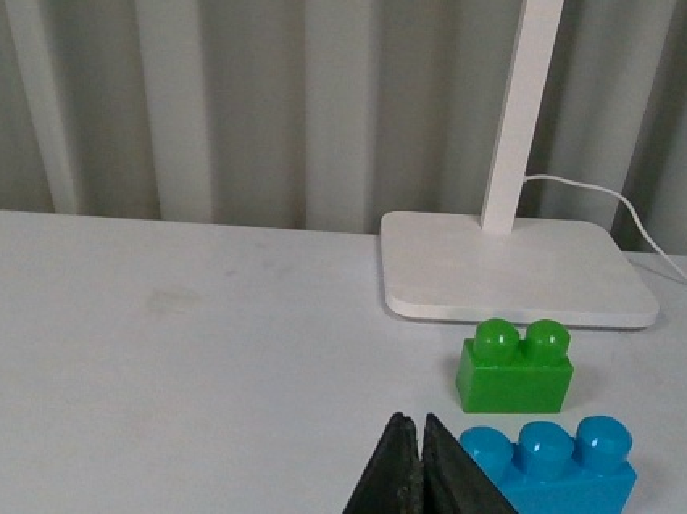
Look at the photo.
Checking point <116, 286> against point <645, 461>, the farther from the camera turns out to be point <116, 286>.
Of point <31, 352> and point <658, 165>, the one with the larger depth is point <658, 165>.
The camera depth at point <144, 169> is 0.702 m.
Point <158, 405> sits 0.408 m from the camera.
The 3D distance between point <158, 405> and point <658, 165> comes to 0.528 m.
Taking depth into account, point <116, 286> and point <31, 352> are 0.098 m apart.
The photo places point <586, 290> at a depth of 0.522 m.
